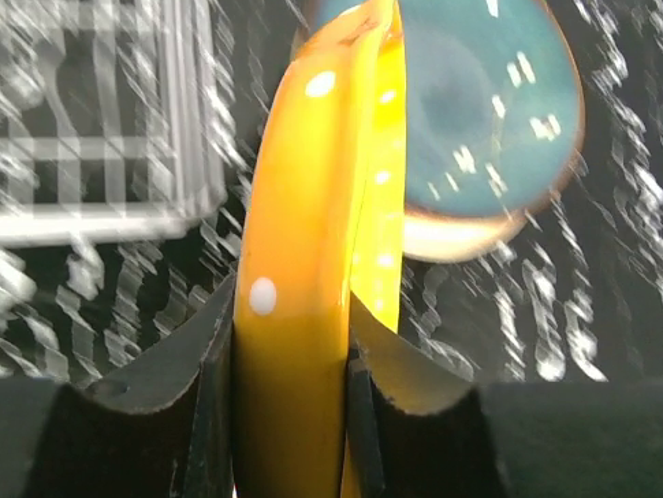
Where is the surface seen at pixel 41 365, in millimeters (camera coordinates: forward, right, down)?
(346, -193, 78)

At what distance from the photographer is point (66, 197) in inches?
14.76

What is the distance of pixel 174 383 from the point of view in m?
0.075

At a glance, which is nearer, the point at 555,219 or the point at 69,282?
the point at 69,282

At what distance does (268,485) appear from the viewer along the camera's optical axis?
103 millimetres

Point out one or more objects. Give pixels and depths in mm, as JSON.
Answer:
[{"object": "plate", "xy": [323, 259], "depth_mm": 98}]

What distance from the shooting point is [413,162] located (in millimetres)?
359

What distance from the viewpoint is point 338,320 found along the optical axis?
0.099 metres

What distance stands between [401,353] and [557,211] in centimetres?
48.2

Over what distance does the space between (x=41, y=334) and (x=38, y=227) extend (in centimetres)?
7.5

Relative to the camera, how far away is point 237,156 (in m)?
0.429

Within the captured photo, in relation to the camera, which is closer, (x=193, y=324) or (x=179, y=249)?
(x=193, y=324)

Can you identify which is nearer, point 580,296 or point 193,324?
point 193,324

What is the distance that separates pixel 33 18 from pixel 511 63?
376 millimetres

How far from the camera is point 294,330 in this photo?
99 millimetres

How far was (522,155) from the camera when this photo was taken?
389mm

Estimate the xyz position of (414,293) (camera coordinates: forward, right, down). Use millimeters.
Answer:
(452, 69, 37)

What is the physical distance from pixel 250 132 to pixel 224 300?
1.114ft
